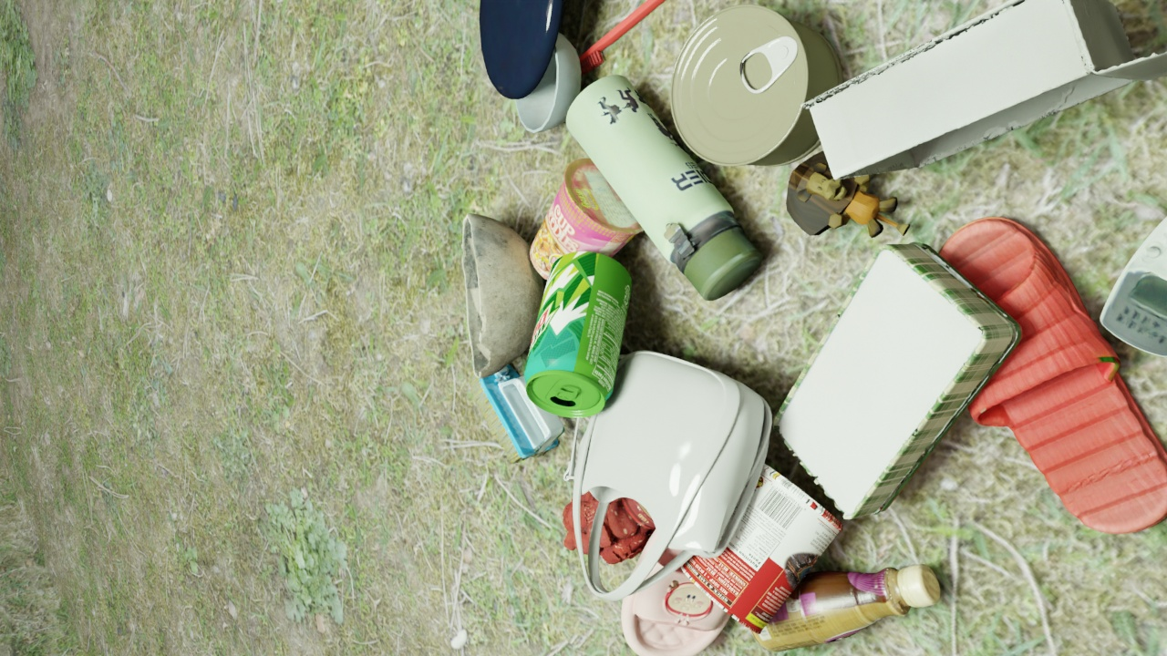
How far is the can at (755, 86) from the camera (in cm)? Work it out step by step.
Edge pixels: (672, 80), (842, 80)
True span parallel to the image plane ≈ 14.4 cm
Span in pixels = 842 − 672 = 170 px
Focal length ≈ 840 px
Depth = focal length × true span / span in pixels = 840 × 14.4 / 170 = 71.2 cm
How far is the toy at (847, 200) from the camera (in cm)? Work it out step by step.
Edge pixels: (786, 196), (898, 199)
True span parallel to the image plane ≈ 9.0 cm
Span in pixels = √((898 − 786)² + (199 − 196)²) = 112 px
Depth = focal length × true span / span in pixels = 840 × 9.0 / 112 = 67.5 cm
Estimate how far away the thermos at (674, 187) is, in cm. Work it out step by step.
Edge pixels: (585, 87), (742, 286)
True span parallel to the image plane ≈ 23.5 cm
Span in pixels = √((742 − 585)² + (286 − 87)²) = 253 px
Depth = focal length × true span / span in pixels = 840 × 23.5 / 253 = 78.0 cm
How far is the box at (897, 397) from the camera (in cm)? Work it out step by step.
Edge pixels: (963, 279), (808, 474)
True span parallel to the image plane ≈ 19.4 cm
Span in pixels = √((963 − 808)² + (474 − 279)²) = 249 px
Depth = focal length × true span / span in pixels = 840 × 19.4 / 249 = 65.4 cm
